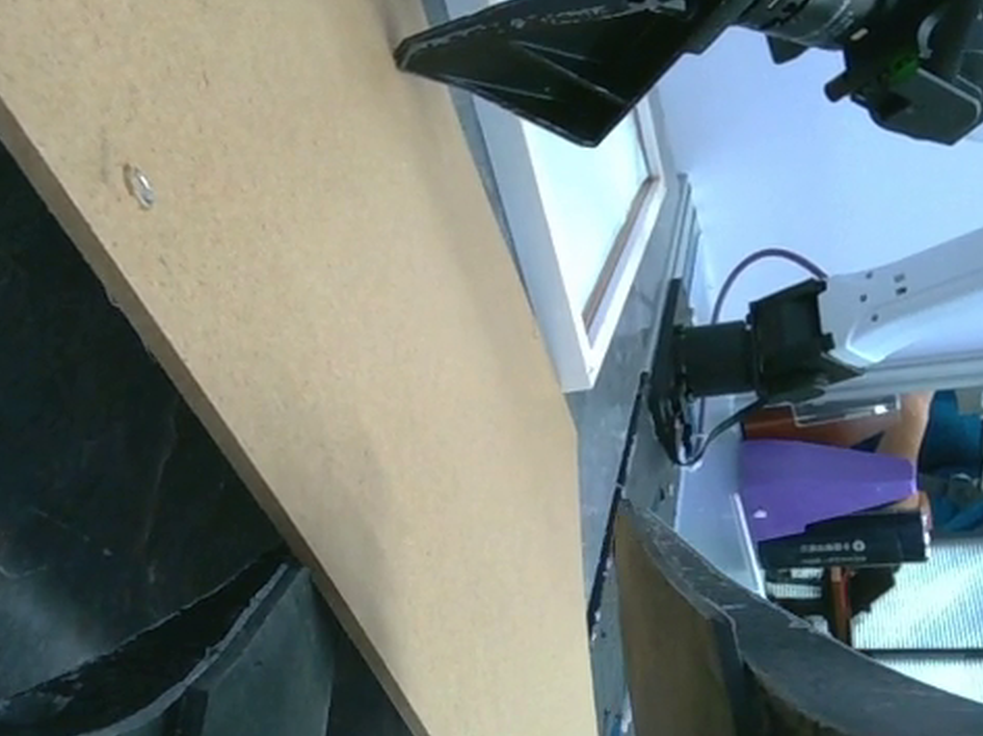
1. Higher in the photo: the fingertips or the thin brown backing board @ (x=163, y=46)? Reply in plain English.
The thin brown backing board @ (x=163, y=46) is higher in the photo.
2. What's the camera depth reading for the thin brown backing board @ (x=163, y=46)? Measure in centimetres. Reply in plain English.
From the lens, the thin brown backing board @ (x=163, y=46) is about 15.6 centimeters away.
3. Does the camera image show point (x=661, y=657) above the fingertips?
No.
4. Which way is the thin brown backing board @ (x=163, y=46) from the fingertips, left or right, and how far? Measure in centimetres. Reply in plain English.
Measured left/right from the fingertips, the thin brown backing board @ (x=163, y=46) sits 5.5 centimeters left.
